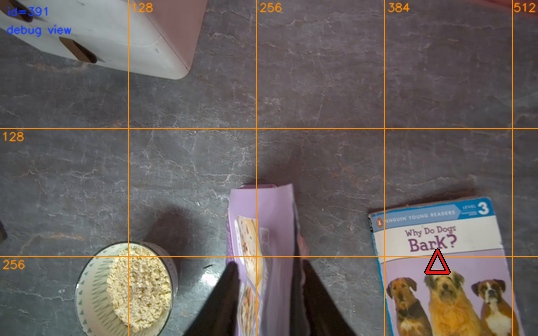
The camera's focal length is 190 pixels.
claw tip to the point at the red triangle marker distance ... 29 centimetres
